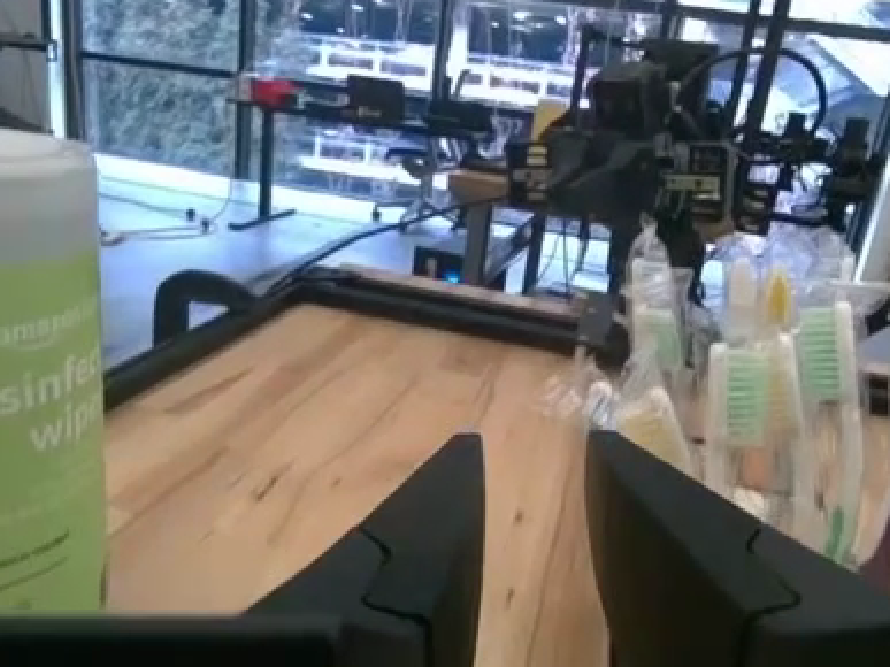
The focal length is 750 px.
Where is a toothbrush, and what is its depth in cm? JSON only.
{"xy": [824, 334], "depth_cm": 22.8}
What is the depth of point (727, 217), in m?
0.538
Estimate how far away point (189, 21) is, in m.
4.835
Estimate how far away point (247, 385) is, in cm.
59.8
